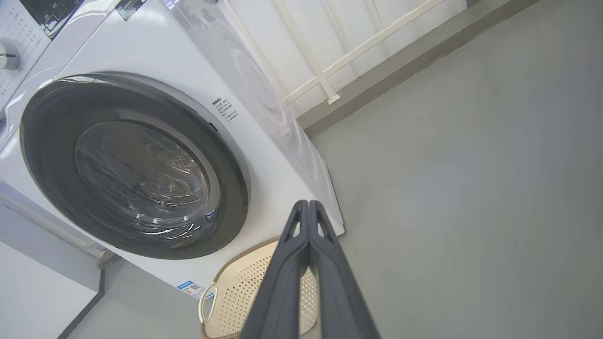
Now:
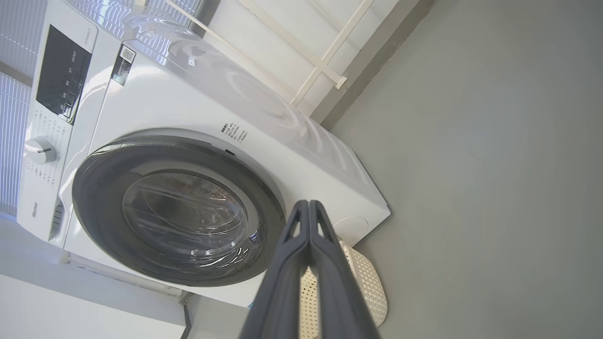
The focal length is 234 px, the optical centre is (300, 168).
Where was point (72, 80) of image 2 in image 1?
out of view
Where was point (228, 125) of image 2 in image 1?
[221, 100]
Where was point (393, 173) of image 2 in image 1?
[356, 197]
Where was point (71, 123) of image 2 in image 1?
[51, 38]
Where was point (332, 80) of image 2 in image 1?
[326, 94]
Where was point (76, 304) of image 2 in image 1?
out of view
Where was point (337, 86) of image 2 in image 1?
[329, 102]
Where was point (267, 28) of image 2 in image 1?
[282, 22]
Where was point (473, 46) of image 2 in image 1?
[456, 108]
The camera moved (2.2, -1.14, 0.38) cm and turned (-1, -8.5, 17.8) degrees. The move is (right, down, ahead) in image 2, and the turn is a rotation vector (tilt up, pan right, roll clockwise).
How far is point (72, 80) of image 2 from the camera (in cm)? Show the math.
In image 1: out of view, so can't triangulate
Depth by eye ≈ 38.7 cm
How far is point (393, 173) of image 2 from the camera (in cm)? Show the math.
In image 1: (356, 197)
Lens distortion: small
Corrected for the turn = (356, 197) rotated by (1, 8.5, -17.8) degrees = (400, 169)
Parallax in x = 400 − 393 = 7 px, too small to triangulate
Depth by eye ≈ 69.9 cm
